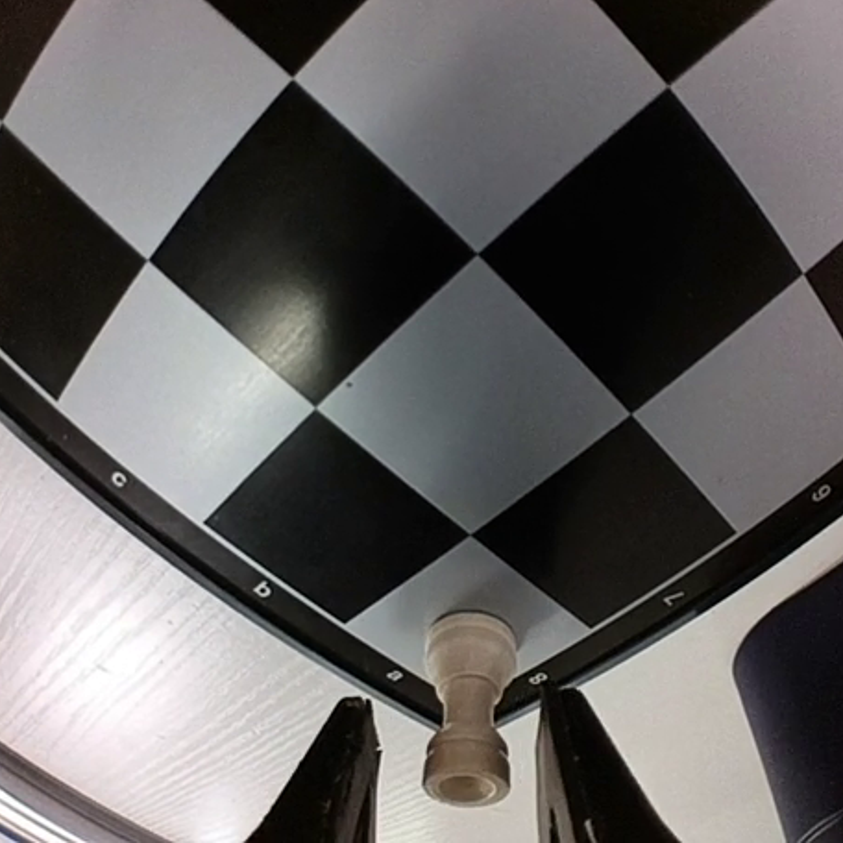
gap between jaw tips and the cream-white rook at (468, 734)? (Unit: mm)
8 millimetres
